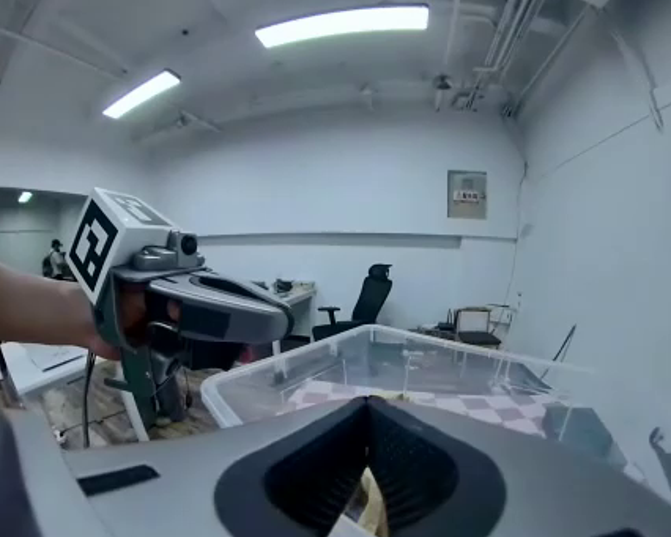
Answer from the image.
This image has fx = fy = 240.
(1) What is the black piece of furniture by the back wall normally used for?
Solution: Sitting on
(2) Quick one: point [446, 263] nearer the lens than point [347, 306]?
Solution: Yes
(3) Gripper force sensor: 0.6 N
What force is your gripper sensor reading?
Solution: My gripper force sensor reads 0.6 N.
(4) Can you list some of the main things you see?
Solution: Clear plastic bin, office chair, desk, hand-held gripper, ceiling lights
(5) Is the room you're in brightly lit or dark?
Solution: Brightly lit
